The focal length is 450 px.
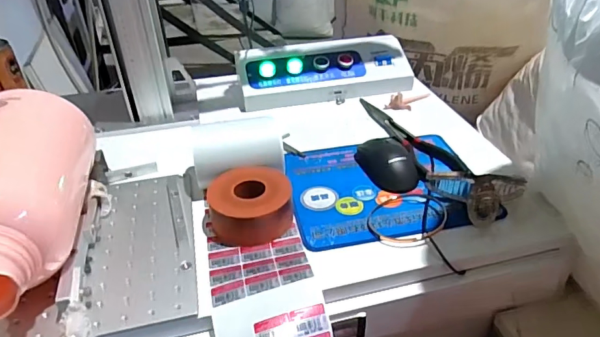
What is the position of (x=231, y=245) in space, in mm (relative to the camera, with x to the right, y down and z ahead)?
(-79, 89, 517)

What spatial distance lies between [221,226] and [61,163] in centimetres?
18.4

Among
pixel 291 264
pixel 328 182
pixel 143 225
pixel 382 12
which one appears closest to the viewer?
pixel 291 264

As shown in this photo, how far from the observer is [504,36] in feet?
3.305

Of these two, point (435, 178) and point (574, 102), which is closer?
point (574, 102)

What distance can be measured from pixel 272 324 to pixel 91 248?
229 mm

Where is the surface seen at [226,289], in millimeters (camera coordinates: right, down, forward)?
(-75, 124, 462)

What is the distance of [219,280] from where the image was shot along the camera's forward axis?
476 millimetres

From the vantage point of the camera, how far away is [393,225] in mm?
539

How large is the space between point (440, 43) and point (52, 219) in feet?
2.918

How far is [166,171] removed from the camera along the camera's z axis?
0.646 m

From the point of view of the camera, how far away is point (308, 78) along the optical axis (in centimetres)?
81.2

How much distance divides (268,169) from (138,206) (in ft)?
0.569

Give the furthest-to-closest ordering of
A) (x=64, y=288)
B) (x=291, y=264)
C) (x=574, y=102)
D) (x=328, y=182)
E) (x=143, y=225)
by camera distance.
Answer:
(x=328, y=182)
(x=143, y=225)
(x=291, y=264)
(x=64, y=288)
(x=574, y=102)

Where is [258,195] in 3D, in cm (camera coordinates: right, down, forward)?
(-4.8, 3.2, 52.7)

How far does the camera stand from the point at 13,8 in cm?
134.4

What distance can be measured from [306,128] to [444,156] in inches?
8.93

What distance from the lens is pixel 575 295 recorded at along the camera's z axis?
0.566 meters

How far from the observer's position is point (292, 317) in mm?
436

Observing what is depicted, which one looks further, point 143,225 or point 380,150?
point 380,150

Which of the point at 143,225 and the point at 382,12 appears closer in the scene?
the point at 143,225

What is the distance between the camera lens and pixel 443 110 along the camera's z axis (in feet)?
2.557

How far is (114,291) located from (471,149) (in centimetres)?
52.9
